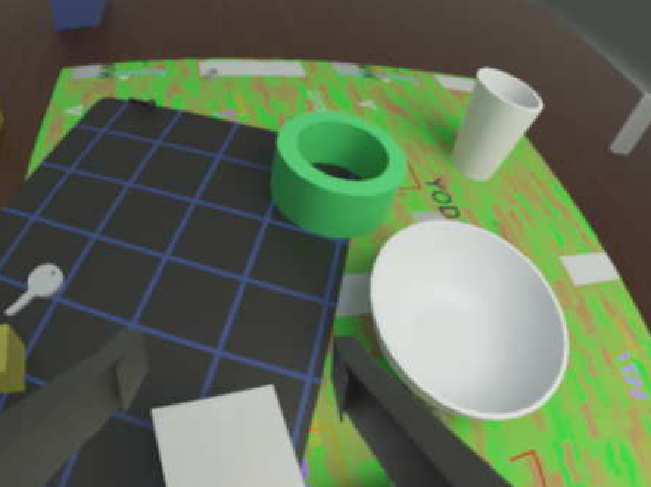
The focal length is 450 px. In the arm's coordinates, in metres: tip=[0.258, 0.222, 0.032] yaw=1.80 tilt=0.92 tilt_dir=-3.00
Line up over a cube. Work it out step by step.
Cube: pixel (227, 461)
Where the gripper would land if it went straight down: (227, 431)
Error right in the picture ≈ 0.001 m
Error up in the picture ≈ -0.015 m
Picture right, in the arm's axes = (cos(yaw), sin(yaw)) = (cos(1.80), sin(1.80)) = (-0.227, 0.974)
Picture up, in the arm's axes = (-sin(yaw), cos(yaw)) = (-0.974, -0.227)
Move = error right × picture right + error up × picture up = 0.001 × (-0.227, 0.974) + (-0.015) × (-0.974, -0.227) = (0.014, 0.004) m
Goal = tip + move = (0.258, 0.222) + (0.014, 0.004) = (0.272, 0.226) m
Length of the move = √(0.014² + 0.004²) = 0.015 m
Lined up before moving (within 0.02 m)? 0.015 < 0.02, so yes
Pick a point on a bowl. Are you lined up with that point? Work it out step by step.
Bowl: pixel (467, 321)
Where the gripper would land if it went straight down: (227, 431)
Error right in the picture ≈ 0.175 m
Error up in the picture ≈ 0.103 m
Picture right, in the arm's axes = (cos(yaw), sin(yaw)) = (cos(1.80), sin(1.80)) = (-0.227, 0.974)
Picture up, in the arm's axes = (-sin(yaw), cos(yaw)) = (-0.974, -0.227)
Move = error right × picture right + error up × picture up = 0.175 × (-0.227, 0.974) + 0.103 × (-0.974, -0.227) = (-0.140, 0.147) m
Goal = tip + move = (0.258, 0.222) + (-0.140, 0.147) = (0.118, 0.369) m
Length of the move = √((-0.140)² + 0.147²) = 0.203 m
Lined up (within 0.02 m)? 0.203 ≥ 0.02, so no
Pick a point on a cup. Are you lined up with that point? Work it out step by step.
Cup: pixel (492, 122)
Where the gripper would land if it went straight down: (227, 431)
Error right in the picture ≈ 0.220 m
Error up in the picture ≈ 0.274 m
Picture right, in the arm's axes = (cos(yaw), sin(yaw)) = (cos(1.80), sin(1.80)) = (-0.227, 0.974)
Picture up, in the arm's axes = (-sin(yaw), cos(yaw)) = (-0.974, -0.227)
Move = error right × picture right + error up × picture up = 0.220 × (-0.227, 0.974) + 0.274 × (-0.974, -0.227) = (-0.317, 0.152) m
Goal = tip + move = (0.258, 0.222) + (-0.317, 0.152) = (-0.059, 0.374) m
Length of the move = √((-0.317)² + 0.152²) = 0.352 m
Lined up (within 0.02 m)? 0.352 ≥ 0.02, so no
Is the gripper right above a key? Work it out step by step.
Key: pixel (39, 286)
Where the gripper would land if it went straight down: (227, 431)
Error right in the picture ≈ -0.140 m
Error up in the picture ≈ 0.100 m
Picture right, in the arm's axes = (cos(yaw), sin(yaw)) = (cos(1.80), sin(1.80)) = (-0.227, 0.974)
Picture up, in the arm's axes = (-sin(yaw), cos(yaw)) = (-0.974, -0.227)
Move = error right × picture right + error up × picture up = -0.140 × (-0.227, 0.974) + 0.100 × (-0.974, -0.227) = (-0.066, -0.159) m
Goal = tip + move = (0.258, 0.222) + (-0.066, -0.159) = (0.192, 0.063) m
Length of the move = √((-0.066)² + (-0.159)²) = 0.172 m
Lined up (within 0.02 m)? 0.172 ≥ 0.02, so no
